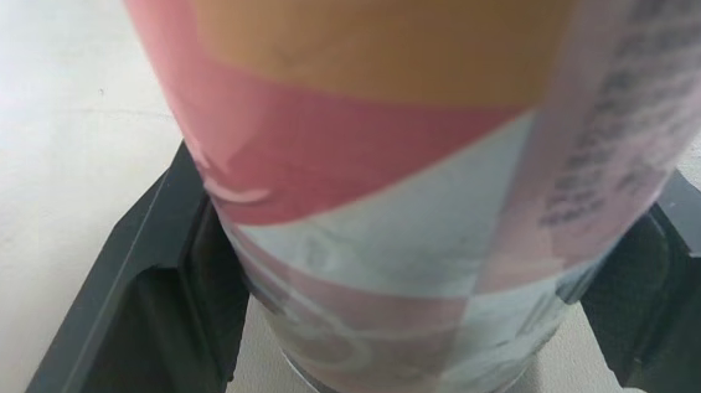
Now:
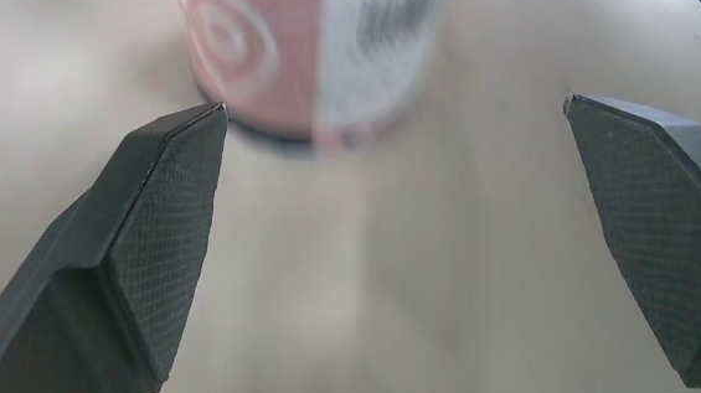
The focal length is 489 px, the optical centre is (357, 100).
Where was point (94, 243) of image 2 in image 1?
on the gripper
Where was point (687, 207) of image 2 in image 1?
on the gripper
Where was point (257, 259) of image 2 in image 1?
out of view
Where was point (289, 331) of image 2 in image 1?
out of view
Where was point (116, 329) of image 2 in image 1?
on the gripper
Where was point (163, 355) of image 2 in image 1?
on the gripper
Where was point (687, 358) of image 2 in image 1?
on the gripper
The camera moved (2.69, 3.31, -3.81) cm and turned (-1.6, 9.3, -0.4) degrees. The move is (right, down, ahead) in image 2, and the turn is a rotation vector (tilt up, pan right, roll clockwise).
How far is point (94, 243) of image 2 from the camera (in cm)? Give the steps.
Match in image 1: it moves with the camera, so can't triangulate
Depth by eye ≈ 5.7 cm
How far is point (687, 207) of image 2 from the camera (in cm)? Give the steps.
Match in image 1: it moves with the camera, so can't triangulate
Depth by eye ≈ 6.6 cm
